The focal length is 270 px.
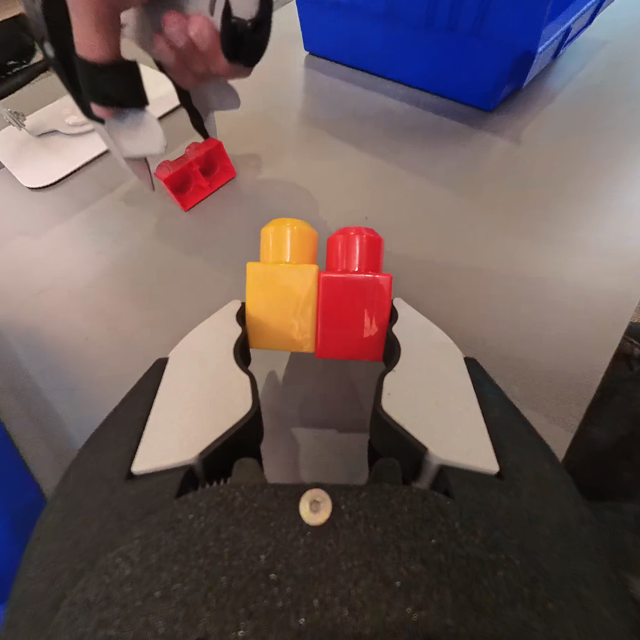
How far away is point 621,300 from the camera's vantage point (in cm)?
17.3

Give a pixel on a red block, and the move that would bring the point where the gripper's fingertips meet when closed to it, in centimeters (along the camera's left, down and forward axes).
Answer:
[353, 313], offset (-1.5, 0.7, -2.9)

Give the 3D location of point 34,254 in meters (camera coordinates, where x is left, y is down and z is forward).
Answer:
(0.263, -0.061, 0.248)

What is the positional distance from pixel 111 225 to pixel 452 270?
0.304 meters

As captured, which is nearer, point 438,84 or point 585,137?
point 585,137

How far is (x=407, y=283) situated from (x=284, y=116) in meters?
0.255

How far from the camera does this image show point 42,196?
28.5 centimetres

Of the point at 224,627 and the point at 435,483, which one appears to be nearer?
the point at 224,627

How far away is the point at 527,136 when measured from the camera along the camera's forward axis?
249 millimetres

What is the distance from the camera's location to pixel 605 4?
275 mm

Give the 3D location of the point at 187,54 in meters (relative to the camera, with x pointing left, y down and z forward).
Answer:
(0.080, -0.160, 0.162)

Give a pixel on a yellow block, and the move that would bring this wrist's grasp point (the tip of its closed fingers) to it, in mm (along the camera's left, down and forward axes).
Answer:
[282, 304], offset (15, 3, -27)

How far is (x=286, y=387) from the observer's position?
0.172m

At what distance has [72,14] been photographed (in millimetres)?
145

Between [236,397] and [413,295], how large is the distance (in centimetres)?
15.2

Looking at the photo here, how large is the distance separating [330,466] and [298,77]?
433 millimetres

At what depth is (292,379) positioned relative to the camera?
0.173 m

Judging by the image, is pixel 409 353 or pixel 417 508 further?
pixel 409 353

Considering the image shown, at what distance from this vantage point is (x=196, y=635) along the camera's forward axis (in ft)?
0.119
